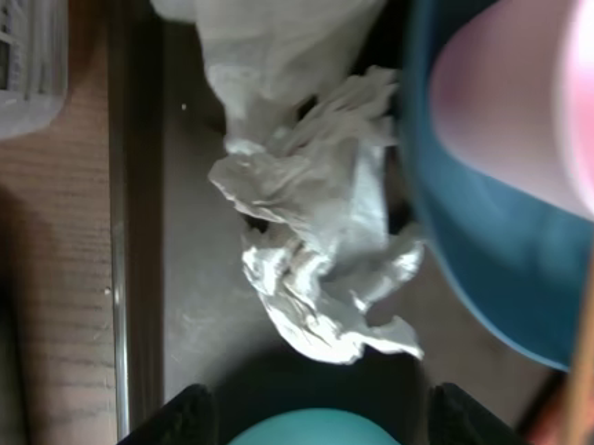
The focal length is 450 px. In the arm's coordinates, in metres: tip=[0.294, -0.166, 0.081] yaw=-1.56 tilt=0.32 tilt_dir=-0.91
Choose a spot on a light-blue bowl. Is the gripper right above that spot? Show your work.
Light-blue bowl: pixel (511, 245)
Where the gripper would land: (270, 306)
Gap right in the image ≈ 0.109 m
Gap up in the image ≈ 0.009 m
Image right, in the arm's axes = (cos(yaw), sin(yaw)) = (cos(-1.56), sin(-1.56)) = (0.011, -1.000)
Image up, in the arm's axes = (-sin(yaw), cos(yaw)) = (1.000, 0.011)
Move = gap right × image right + gap up × image up = 0.109 × (0.011, -1.000) + 0.009 × (1.000, 0.011) = (0.010, -0.109) m
Goal = tip + move = (0.294, -0.166) + (0.010, -0.109) = (0.304, -0.275) m
Length of the move = √(0.010² + (-0.109)²) = 0.109 m
Lined up (within 0.02 m)? 0.109 ≥ 0.02, so no
